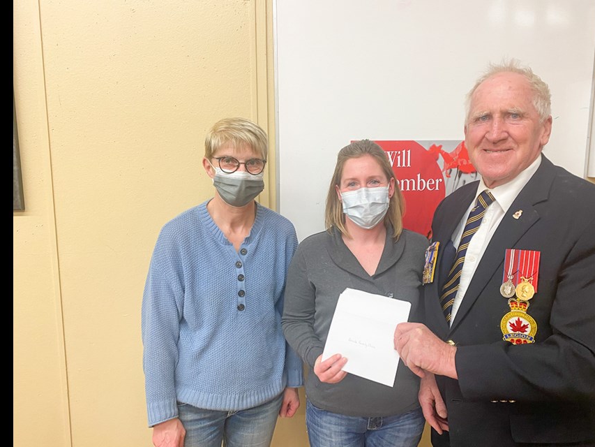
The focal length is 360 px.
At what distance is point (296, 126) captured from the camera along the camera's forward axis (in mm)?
1617

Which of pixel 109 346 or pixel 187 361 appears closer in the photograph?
pixel 187 361

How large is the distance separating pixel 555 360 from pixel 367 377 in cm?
53

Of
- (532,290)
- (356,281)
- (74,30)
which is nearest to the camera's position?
(532,290)

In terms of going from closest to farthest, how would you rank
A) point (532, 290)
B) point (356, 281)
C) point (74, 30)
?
point (532, 290) < point (356, 281) < point (74, 30)

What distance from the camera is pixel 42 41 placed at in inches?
61.9

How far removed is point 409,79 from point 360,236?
2.47ft

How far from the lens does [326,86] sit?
5.15 feet

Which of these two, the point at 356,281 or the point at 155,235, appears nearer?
the point at 356,281

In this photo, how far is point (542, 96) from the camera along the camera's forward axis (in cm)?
95

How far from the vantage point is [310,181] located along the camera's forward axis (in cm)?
166

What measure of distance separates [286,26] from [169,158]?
782 millimetres

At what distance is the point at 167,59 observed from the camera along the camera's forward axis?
159cm

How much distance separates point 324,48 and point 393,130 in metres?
0.47

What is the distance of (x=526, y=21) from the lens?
4.75 ft

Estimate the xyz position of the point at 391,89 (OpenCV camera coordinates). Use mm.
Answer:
(413, -584, 1549)

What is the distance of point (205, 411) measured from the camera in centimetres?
134

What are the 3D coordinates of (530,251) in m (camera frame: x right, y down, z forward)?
(0.62, 0.08, 0.93)

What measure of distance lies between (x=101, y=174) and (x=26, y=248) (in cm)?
49

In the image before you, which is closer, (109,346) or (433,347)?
(433,347)

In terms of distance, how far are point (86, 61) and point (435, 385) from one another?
190cm

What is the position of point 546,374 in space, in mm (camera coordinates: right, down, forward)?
(657, 398, 919)

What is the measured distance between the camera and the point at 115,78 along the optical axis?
1593 mm
